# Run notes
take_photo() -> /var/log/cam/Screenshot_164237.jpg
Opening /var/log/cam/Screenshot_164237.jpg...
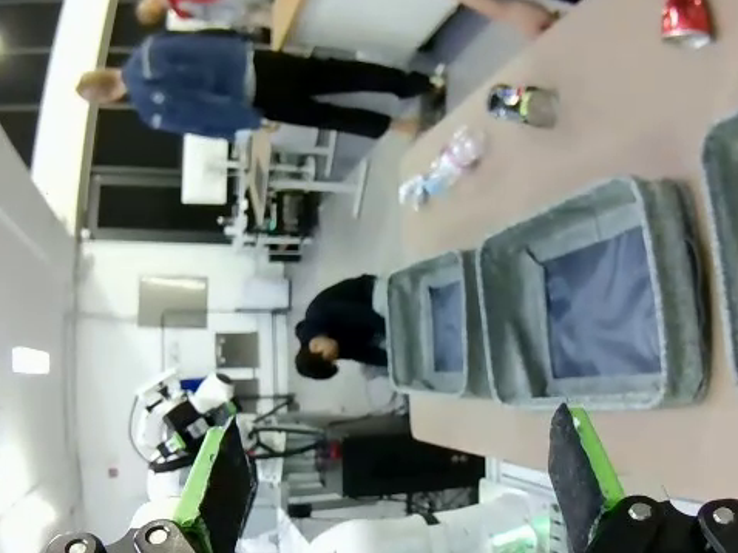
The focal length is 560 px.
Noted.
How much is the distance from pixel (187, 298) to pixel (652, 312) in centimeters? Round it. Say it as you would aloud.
six hundred twenty-six centimetres
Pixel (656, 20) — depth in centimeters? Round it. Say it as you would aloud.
fifty-three centimetres
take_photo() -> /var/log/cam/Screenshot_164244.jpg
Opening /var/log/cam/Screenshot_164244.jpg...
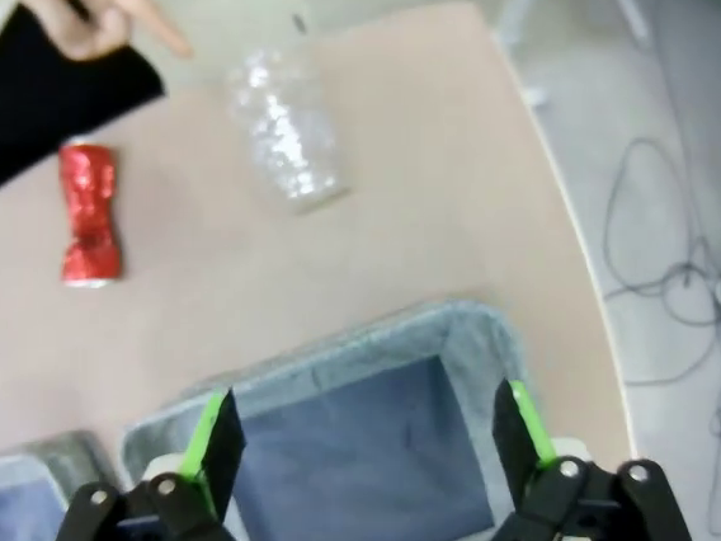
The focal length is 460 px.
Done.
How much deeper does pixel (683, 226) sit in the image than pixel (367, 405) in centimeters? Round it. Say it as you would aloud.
eighty-eight centimetres
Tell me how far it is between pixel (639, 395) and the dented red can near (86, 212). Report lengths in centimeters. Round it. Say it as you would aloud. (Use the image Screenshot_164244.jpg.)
one hundred forty-four centimetres
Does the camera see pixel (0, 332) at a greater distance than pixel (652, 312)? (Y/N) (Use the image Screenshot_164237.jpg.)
Y
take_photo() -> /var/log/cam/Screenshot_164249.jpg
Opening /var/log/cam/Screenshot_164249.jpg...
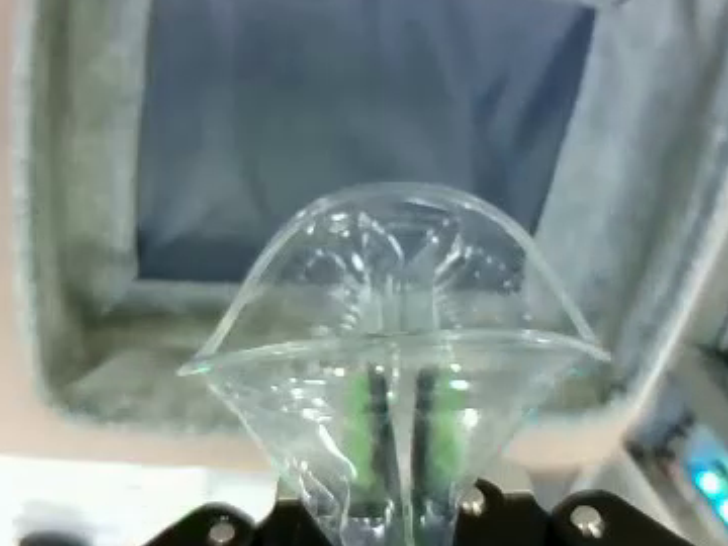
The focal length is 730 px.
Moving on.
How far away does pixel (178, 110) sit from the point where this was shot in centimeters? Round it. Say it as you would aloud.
thirty-one centimetres
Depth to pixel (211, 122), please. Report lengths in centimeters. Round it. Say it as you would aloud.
thirty-one centimetres
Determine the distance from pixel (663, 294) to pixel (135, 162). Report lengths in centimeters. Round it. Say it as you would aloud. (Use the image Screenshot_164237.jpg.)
six hundred eighty-four centimetres
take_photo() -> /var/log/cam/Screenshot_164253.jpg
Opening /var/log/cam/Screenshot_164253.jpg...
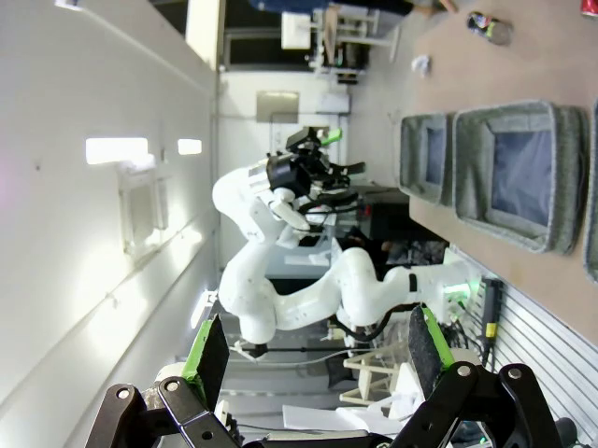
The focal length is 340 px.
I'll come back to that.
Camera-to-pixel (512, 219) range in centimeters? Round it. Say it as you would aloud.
fifty-five centimetres
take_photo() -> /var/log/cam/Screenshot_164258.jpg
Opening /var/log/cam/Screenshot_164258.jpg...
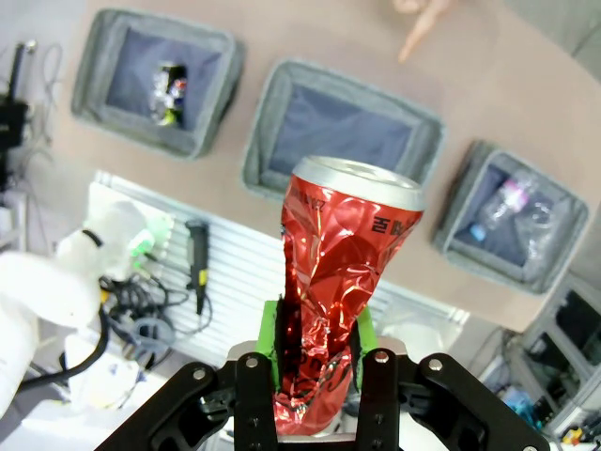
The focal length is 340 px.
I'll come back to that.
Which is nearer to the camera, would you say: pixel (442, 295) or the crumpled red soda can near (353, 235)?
the crumpled red soda can near (353, 235)
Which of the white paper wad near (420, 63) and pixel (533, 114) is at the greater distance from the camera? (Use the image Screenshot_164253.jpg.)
the white paper wad near (420, 63)
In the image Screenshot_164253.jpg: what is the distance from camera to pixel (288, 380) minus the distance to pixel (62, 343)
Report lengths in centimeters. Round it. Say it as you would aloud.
one hundred eighty-five centimetres
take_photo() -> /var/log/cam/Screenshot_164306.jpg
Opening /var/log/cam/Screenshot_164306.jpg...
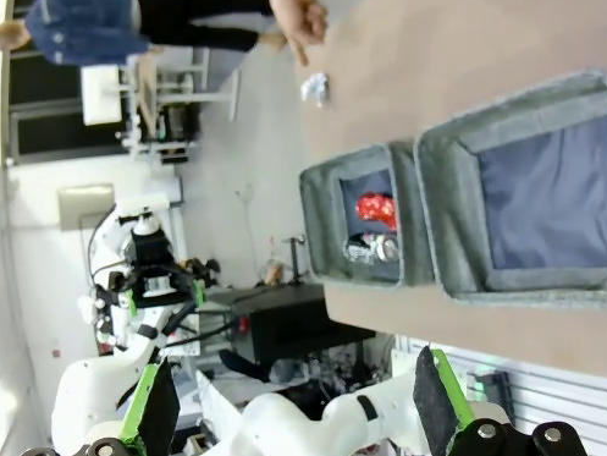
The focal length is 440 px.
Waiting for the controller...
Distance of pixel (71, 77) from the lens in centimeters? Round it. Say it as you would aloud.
five hundred forty-four centimetres
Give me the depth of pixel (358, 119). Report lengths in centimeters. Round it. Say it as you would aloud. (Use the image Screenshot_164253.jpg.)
five hundred sixty-four centimetres
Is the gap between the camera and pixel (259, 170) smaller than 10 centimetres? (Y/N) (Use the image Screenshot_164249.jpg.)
N
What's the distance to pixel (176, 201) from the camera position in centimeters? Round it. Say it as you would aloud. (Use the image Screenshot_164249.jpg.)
thirty-three centimetres
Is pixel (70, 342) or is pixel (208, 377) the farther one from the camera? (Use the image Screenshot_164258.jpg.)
pixel (70, 342)
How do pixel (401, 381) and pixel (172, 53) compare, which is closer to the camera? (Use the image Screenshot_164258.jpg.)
pixel (401, 381)
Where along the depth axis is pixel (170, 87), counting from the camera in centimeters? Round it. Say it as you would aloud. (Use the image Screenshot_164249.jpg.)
thirty centimetres
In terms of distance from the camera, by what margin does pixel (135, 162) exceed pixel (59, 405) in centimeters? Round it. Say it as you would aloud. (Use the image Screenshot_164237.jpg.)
one hundred forty-eight centimetres
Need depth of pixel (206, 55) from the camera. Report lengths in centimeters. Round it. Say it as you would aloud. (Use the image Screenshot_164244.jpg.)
one hundred thirty-six centimetres
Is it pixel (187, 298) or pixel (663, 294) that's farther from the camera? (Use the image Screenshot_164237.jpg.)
pixel (187, 298)
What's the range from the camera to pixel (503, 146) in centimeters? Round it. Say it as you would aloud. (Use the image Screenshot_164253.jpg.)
fifty-seven centimetres
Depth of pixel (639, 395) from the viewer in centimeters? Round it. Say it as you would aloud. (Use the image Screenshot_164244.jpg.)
one hundred twenty-one centimetres
